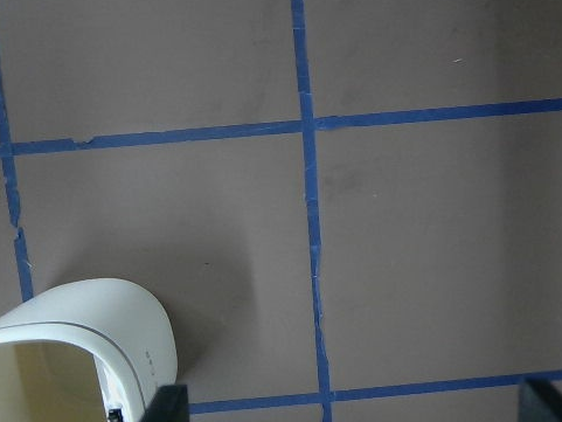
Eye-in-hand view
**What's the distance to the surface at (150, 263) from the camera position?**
Around 45.8 centimetres.

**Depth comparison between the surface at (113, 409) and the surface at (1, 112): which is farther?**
The surface at (1, 112).

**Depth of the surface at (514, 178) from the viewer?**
Around 43.9 centimetres.

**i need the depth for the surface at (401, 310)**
Around 46.2 centimetres.

